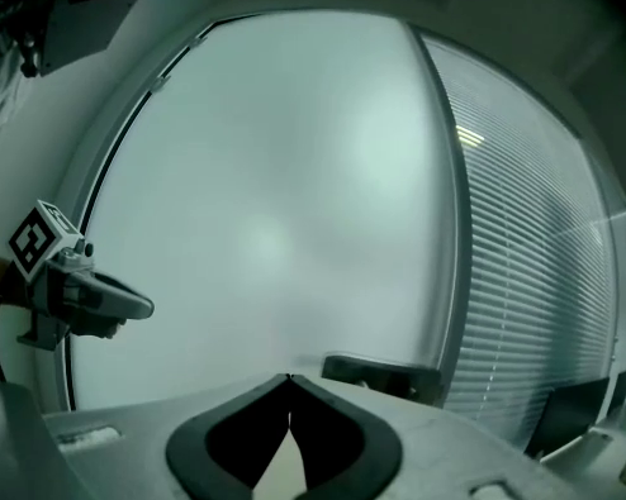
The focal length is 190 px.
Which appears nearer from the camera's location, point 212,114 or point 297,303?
point 297,303

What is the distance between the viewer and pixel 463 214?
1.052 feet

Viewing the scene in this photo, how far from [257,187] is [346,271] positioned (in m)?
0.220

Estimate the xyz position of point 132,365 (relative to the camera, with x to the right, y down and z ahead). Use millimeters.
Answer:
(-381, 236, 254)

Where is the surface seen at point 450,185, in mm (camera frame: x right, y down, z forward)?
(274, -134, 344)

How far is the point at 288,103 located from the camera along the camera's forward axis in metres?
0.401

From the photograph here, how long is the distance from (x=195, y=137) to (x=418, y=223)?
0.516 metres

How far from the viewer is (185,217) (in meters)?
0.333

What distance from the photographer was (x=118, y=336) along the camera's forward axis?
269 millimetres

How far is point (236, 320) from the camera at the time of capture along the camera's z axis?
28.5cm

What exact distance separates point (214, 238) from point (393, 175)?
35.0 cm

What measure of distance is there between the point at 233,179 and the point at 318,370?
378 millimetres

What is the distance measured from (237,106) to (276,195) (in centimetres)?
29.2

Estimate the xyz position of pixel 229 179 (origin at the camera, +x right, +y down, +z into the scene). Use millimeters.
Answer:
(-160, -144, 351)

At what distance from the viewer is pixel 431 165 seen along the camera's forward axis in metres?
0.356

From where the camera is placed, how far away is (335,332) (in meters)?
0.280

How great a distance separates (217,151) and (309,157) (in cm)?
20.2

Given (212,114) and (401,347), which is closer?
(401,347)

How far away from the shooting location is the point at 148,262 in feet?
1.019

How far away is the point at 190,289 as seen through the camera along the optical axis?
298 mm
